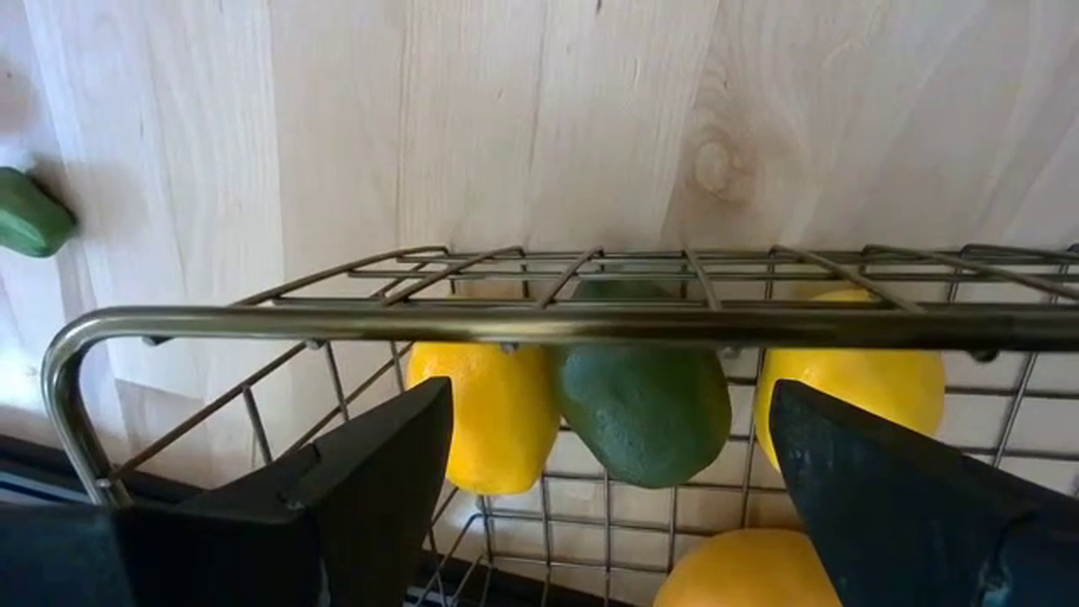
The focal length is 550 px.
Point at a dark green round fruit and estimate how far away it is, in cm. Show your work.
Position in the image: (643, 393)
Edge pixels: (563, 416), (730, 416)
Size in pixels = 730 - 563 = 167 px
True size ≈ 5.3 cm
Depth = focal length × true size / size in pixels = 550 × 5.3 / 167 = 17.5 cm
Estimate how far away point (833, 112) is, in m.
0.164
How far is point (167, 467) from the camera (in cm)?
28.5
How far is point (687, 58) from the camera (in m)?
0.164
